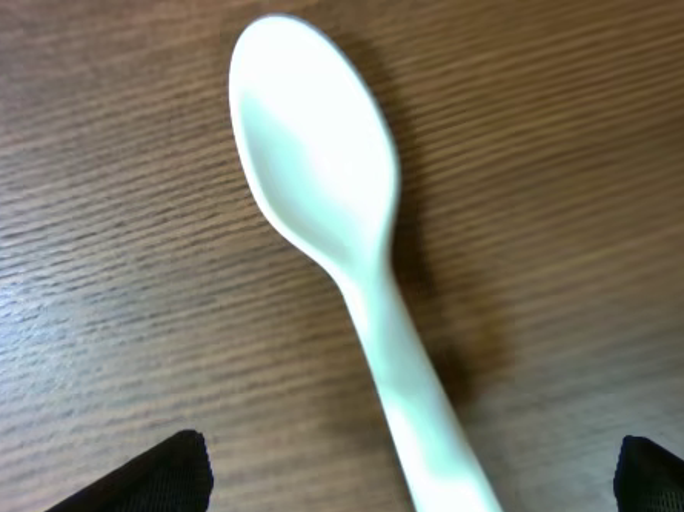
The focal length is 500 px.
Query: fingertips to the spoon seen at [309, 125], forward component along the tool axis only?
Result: 45 mm.
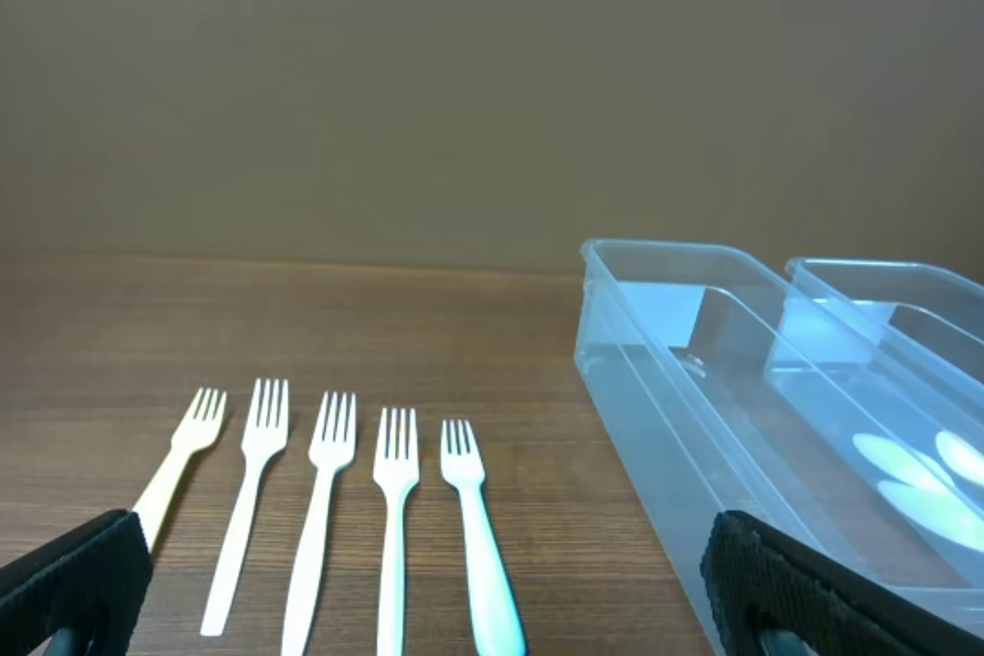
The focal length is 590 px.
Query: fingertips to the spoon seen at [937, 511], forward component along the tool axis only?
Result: 195 mm.
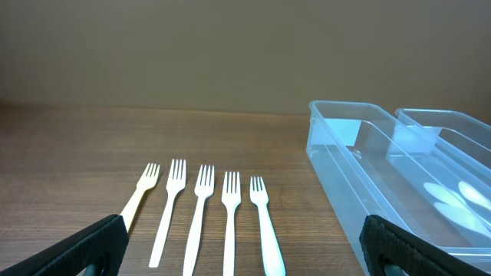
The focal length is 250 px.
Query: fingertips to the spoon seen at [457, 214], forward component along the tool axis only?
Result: 195 mm.
